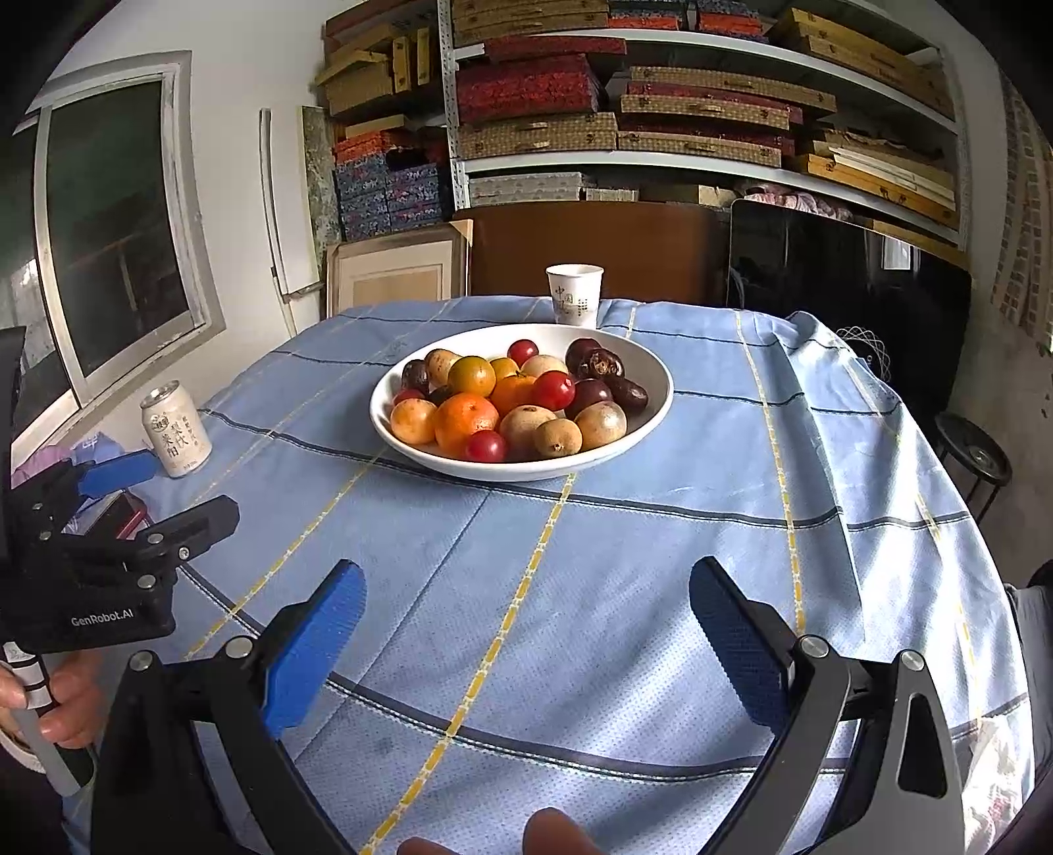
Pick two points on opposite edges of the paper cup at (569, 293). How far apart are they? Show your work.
True size ≈ 6.5 cm
Edges: (549, 291), (600, 297)
Apparent size = √((600 - 549)² + (297 - 291)²) = 51 px
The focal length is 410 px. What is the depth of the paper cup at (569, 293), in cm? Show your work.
Distance from the camera = focal length · true size / apparent size = 410 · 6.5 / 51 = 52.3 cm
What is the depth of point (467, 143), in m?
1.099
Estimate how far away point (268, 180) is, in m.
1.052
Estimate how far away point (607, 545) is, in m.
0.236
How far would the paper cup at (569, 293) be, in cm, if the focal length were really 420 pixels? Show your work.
Distance from the camera = focal length · true size / apparent size = 420 · 6.5 / 51 = 53.5 cm
